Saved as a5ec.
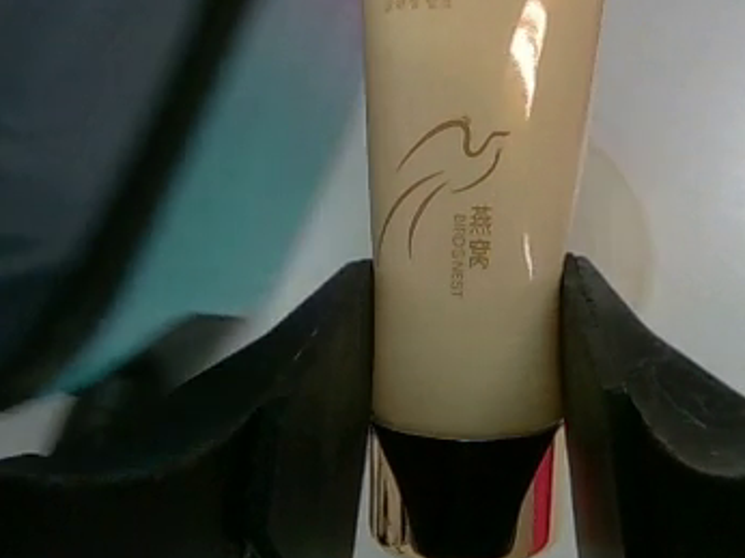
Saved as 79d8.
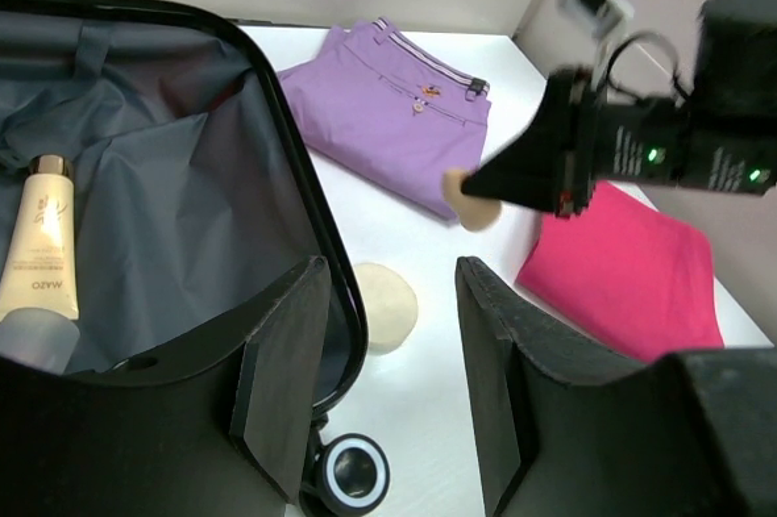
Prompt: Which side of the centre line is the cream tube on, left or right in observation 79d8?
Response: left

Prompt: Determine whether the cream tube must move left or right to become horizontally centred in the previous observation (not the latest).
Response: left

